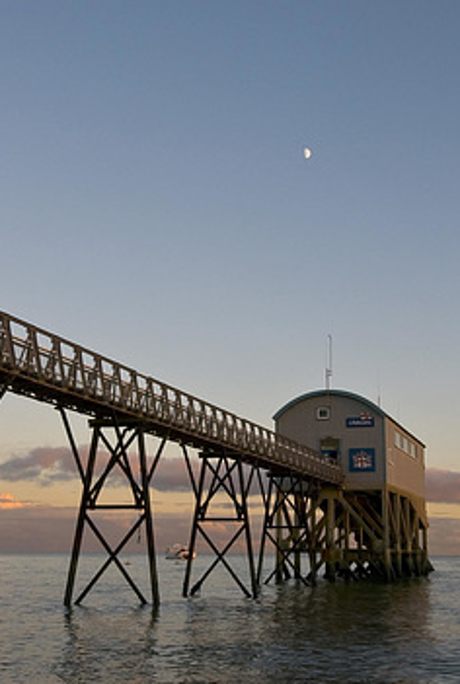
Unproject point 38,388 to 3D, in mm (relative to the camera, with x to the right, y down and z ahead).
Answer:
(-5601, 1366, 25734)

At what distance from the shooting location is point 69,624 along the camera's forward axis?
2896 cm

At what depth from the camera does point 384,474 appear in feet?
165

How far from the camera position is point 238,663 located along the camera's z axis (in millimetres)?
20560

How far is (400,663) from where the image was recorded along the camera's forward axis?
21493 mm

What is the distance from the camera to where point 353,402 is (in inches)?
1978

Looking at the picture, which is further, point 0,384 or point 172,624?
point 172,624

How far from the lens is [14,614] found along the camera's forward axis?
112 ft

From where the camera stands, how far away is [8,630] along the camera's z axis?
90.7 ft

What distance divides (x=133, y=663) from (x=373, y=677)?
5.32 meters

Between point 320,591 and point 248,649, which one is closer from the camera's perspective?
point 248,649

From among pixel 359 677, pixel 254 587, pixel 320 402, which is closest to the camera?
pixel 359 677

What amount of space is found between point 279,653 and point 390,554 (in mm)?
31787

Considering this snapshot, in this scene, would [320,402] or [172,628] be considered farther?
[320,402]

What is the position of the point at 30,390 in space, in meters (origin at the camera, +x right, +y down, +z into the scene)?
(-5.83, 1.42, 25.74)

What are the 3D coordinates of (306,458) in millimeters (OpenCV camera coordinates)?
(3957, 6013, 45703)

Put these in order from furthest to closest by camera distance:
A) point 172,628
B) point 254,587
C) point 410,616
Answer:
point 254,587, point 410,616, point 172,628

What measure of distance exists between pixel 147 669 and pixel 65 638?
6.81m

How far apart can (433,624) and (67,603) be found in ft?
43.1

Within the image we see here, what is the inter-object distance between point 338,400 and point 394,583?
11.6 metres

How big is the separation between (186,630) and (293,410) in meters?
24.9

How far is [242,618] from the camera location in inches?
1236

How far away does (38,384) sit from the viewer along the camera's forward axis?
2507 centimetres
